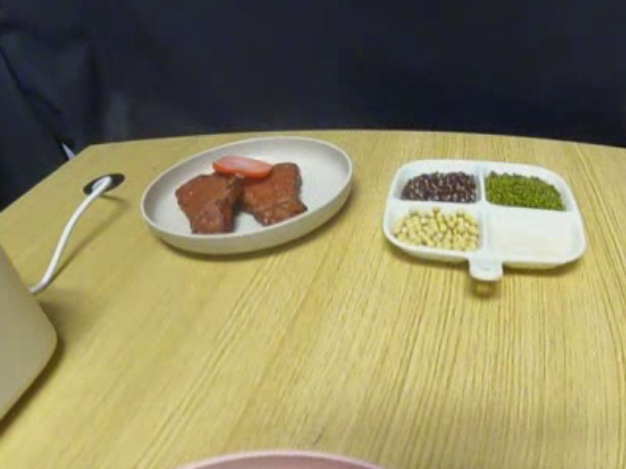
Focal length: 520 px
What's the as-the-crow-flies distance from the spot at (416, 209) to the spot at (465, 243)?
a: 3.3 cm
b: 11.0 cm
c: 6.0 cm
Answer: c
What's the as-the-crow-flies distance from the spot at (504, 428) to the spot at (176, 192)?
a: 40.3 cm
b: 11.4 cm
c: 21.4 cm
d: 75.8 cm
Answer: a
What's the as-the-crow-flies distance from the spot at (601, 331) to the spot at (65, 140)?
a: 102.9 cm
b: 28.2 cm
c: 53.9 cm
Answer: a
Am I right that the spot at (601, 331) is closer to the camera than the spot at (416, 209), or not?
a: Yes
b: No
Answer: a
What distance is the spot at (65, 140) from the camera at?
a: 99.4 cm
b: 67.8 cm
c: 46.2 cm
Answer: a
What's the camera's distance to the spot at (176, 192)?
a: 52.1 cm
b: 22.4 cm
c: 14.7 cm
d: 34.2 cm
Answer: a
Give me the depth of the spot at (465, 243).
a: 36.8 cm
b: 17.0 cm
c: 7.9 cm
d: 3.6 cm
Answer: a
